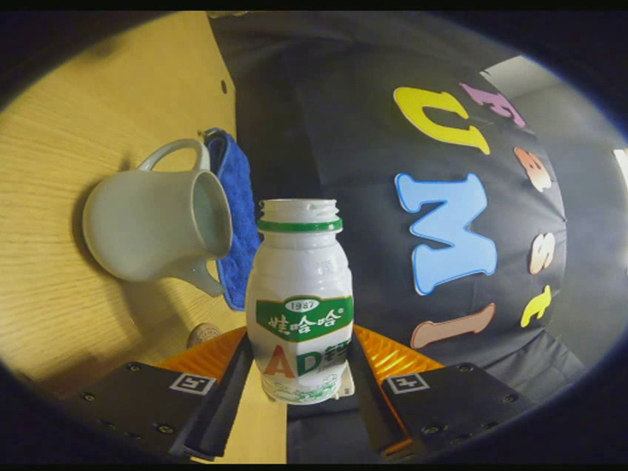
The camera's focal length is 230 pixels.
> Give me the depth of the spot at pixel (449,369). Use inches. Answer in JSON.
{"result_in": 2.6}
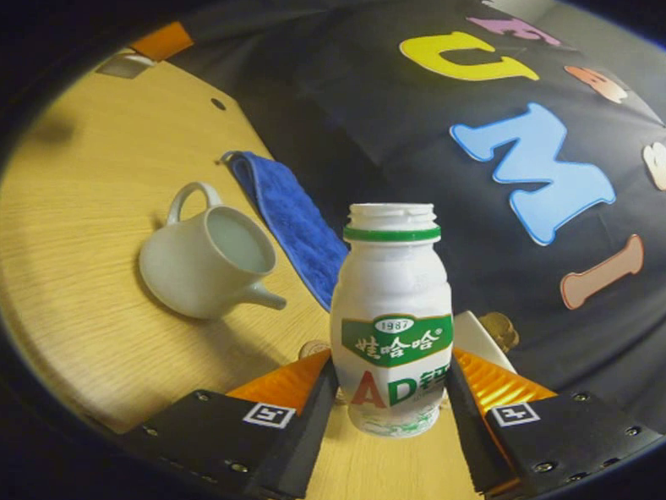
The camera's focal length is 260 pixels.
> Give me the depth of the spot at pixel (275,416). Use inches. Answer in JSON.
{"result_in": 2.6}
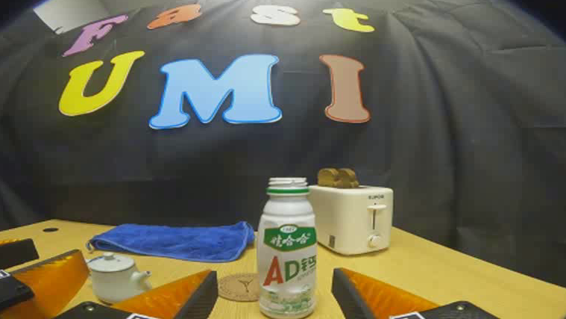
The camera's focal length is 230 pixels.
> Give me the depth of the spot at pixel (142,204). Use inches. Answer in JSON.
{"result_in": 21.8}
